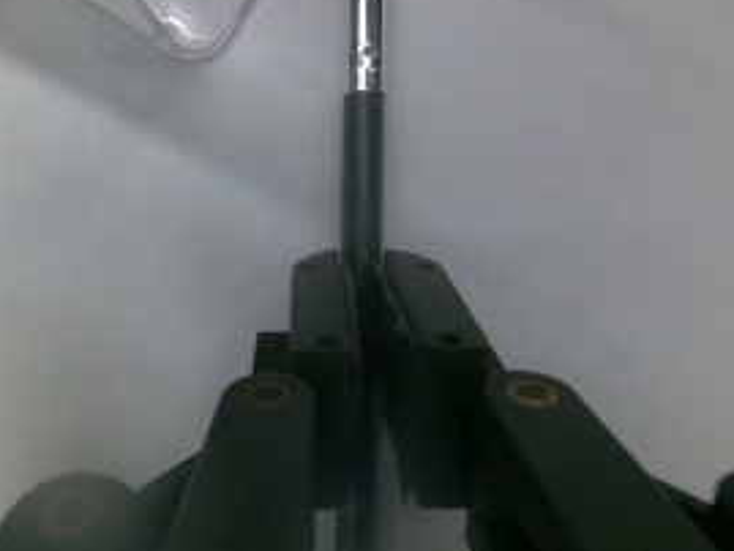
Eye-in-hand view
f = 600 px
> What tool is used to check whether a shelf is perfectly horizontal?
A spirit level
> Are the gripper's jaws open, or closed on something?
The jaws are closed on a thin black rod-like object.
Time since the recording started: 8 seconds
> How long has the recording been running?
8 seconds
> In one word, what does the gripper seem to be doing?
Holding
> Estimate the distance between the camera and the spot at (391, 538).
~3.9 inches
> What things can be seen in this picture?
Black gripper, black rod with a silver metal section, clear plastic-looking object, pale surface
